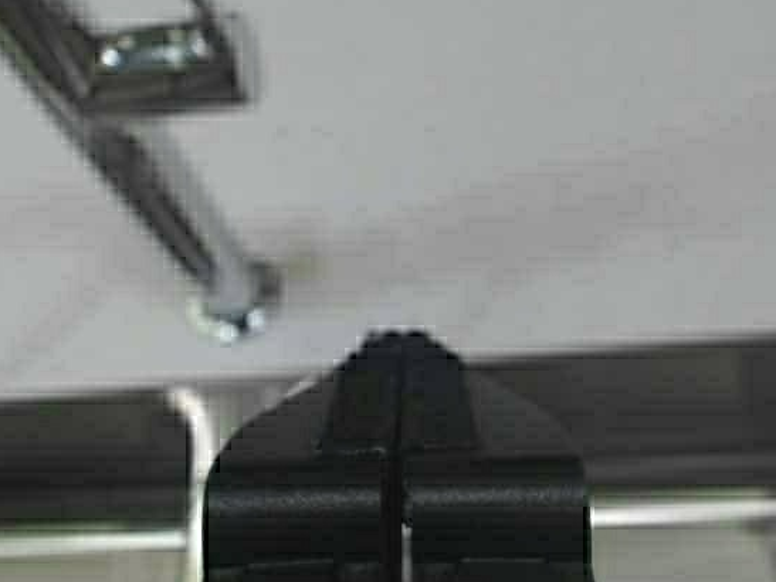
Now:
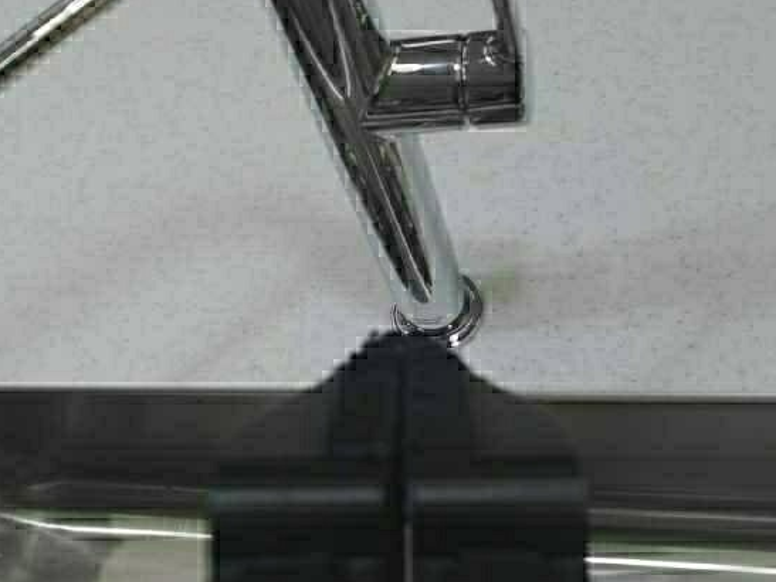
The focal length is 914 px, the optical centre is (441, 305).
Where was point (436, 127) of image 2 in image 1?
[162, 116]
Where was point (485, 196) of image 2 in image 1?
[279, 176]
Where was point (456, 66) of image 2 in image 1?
[170, 54]
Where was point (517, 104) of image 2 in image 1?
[236, 89]
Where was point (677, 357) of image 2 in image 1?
[466, 319]
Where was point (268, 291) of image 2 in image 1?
[66, 292]
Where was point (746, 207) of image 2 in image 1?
[529, 166]
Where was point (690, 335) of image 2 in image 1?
[477, 297]
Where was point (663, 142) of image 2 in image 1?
[449, 108]
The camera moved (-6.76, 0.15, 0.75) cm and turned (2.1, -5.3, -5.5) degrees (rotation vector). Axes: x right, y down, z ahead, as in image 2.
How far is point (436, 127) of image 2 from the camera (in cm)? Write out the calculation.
In image 1: (162, 116)
Lens distortion: small
Corrected for the turn = (162, 116) rotated by (-2.1, 5.3, 5.5) degrees = (271, 133)
Shift in x = 271 - 436 = -165 px
Pixels from centre = 271 - 441 = -170 px
Depth = (focal length × move right - pixels from centre × move ahead) / shift = (914 × (-6.76) - (-170) × 0.75) / (-165) = (-6178.64 - (-127.5)) / (-165) = -6051.14 / (-165) = 36.7 cm
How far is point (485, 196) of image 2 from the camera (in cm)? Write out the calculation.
In image 1: (279, 176)
Lens distortion: small
Corrected for the turn = (279, 176) rotated by (-2.1, 5.3, 5.5) degrees = (377, 201)
Shift in x = 377 - 485 = -108 px
Pixels from centre = 377 - 441 = -64 px
Depth = (focal length × move right - pixels from centre × move ahead) / shift = (914 × (-6.76) - (-64) × 0.75) / (-108) = (-6178.64 - (-48)) / (-108) = -6130.64 / (-108) = 56.8 cm
